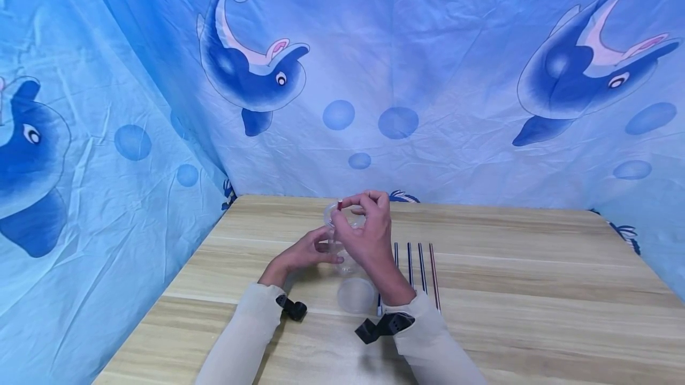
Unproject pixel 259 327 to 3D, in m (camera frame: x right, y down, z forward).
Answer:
(-0.140, 0.236, 0.389)

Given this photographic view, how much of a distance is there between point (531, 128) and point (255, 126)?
0.617m

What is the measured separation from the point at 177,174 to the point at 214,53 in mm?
302

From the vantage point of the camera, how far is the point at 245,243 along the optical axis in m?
0.624

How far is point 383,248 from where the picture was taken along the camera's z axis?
0.335 m

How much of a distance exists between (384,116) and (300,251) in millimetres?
366

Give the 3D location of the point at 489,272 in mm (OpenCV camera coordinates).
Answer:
(297, 189, 522)

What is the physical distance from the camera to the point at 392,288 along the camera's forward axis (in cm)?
31.9

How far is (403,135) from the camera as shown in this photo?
1.889 ft

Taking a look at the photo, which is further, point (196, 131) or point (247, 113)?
point (196, 131)

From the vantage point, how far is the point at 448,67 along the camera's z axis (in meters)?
0.445

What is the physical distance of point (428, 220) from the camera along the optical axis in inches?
25.57

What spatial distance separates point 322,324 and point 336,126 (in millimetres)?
454

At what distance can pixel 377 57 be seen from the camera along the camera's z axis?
0.454 meters

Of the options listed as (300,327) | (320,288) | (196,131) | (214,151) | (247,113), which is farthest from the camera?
(214,151)

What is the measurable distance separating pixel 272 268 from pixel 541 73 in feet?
2.059

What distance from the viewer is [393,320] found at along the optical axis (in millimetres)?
320

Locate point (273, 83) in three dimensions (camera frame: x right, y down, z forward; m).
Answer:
(-0.158, -0.254, 0.521)

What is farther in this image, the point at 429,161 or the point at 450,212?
the point at 450,212

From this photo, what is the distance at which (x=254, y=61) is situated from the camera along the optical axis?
0.494m

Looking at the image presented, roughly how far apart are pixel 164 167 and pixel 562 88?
2.698 ft

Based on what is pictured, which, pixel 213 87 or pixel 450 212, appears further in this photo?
pixel 450 212

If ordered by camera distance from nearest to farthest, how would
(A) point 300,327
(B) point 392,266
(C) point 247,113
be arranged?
(B) point 392,266
(A) point 300,327
(C) point 247,113
